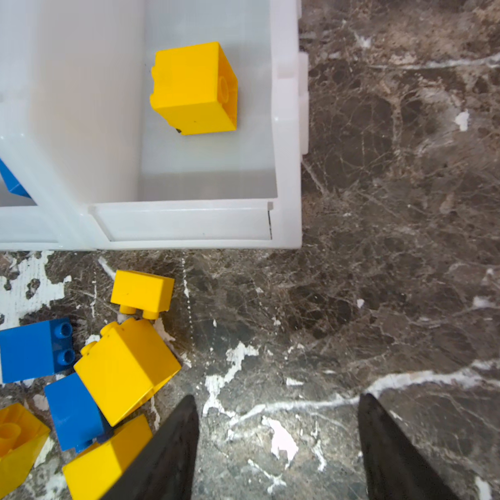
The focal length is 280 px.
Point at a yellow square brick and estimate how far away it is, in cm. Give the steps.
Pixel: (141, 290)
Edges: (113, 289), (170, 301)
Apparent span = sqrt((170 - 113)^2 + (301 - 289)^2) = 58 px
Actual span ≈ 3.5 cm
Distance = focal length * actual span / apparent span = 280 * 3.5 / 58 = 16.9 cm
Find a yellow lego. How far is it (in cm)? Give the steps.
Pixel: (193, 98)
Edges: (153, 93), (237, 85)
Apparent span = sqrt((237 - 153)^2 + (93 - 85)^2) = 84 px
Actual span ≈ 5.0 cm
Distance = focal length * actual span / apparent span = 280 * 5.0 / 84 = 16.7 cm
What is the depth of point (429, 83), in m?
0.173
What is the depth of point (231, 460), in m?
0.172
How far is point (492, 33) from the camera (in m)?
0.170
